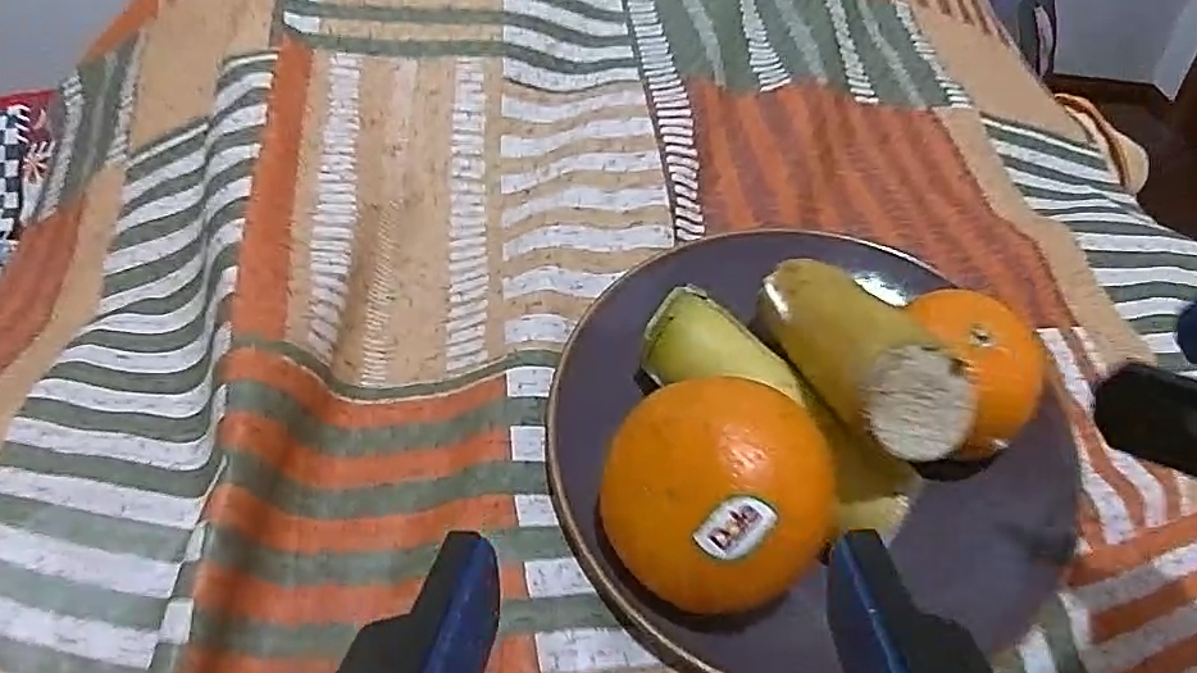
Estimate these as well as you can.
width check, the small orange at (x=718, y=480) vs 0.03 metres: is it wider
yes
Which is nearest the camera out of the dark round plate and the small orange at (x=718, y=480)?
Between the dark round plate and the small orange at (x=718, y=480), the lens is nearest to the small orange.
